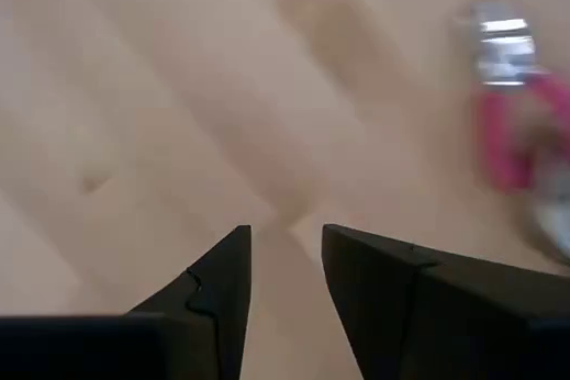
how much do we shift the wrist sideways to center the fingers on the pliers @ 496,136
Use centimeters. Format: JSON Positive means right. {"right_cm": 17}
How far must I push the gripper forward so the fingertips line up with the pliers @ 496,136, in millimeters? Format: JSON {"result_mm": 173}
